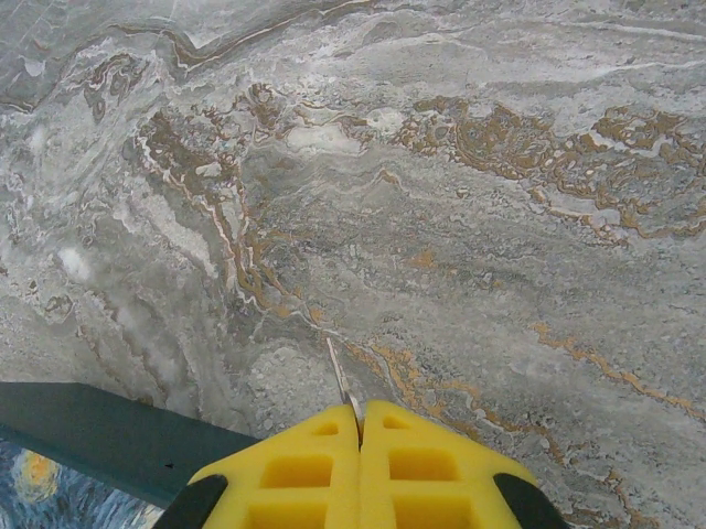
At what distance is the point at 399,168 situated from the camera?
176 mm

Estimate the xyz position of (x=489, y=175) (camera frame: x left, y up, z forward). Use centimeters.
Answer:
(-5.0, 3.3, 16.1)

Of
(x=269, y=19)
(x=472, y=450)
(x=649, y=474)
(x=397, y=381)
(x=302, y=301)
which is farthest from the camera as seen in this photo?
(x=269, y=19)

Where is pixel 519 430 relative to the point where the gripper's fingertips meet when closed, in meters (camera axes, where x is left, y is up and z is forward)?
(-0.051, -0.017, 0.042)

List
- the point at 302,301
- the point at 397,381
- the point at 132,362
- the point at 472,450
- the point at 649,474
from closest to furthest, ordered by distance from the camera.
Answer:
the point at 472,450
the point at 649,474
the point at 397,381
the point at 302,301
the point at 132,362

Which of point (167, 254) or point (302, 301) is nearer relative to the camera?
point (302, 301)

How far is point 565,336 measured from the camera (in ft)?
0.450

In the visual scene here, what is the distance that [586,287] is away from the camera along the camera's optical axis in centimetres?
13.8

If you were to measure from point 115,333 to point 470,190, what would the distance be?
181 mm

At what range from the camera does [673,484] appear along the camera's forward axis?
0.386 ft

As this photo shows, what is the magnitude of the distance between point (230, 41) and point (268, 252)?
132 mm

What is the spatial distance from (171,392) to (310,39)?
0.596 feet

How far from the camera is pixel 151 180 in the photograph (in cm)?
23.2

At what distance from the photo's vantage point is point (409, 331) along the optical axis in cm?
15.7

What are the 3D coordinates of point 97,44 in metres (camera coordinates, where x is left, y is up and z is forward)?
(0.174, 0.150, 0.289)

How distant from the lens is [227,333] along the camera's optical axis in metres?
0.187

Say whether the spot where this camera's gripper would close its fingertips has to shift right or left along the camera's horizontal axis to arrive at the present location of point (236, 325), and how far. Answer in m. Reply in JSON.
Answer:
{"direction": "left", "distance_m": 0.052}

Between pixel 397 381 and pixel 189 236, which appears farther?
pixel 189 236

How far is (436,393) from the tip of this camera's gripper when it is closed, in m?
0.061

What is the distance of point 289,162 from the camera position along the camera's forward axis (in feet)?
0.651

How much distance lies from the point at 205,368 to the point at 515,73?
176 mm

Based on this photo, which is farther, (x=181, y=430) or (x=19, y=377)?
(x=19, y=377)

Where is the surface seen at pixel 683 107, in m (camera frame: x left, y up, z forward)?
(-0.109, 0.052, 0.141)

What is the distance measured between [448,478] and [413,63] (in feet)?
0.557

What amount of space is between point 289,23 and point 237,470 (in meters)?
0.223

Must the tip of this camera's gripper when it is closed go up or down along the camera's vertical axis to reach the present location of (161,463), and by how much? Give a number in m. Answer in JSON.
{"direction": "down", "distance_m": 0.024}

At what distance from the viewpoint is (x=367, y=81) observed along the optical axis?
19.4cm
